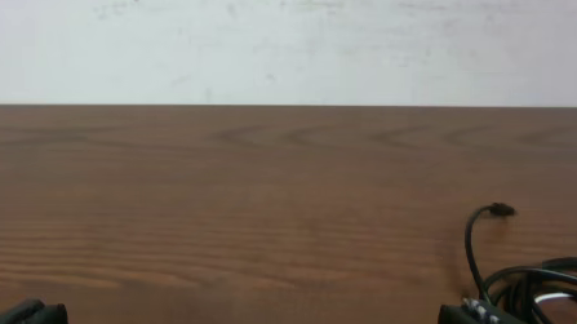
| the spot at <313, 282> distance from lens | 32.8 cm |
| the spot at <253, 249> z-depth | 35.6 cm |
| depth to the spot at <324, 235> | 37.7 cm |
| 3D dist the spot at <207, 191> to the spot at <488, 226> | 27.2 cm |
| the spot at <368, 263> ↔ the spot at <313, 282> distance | 5.2 cm |
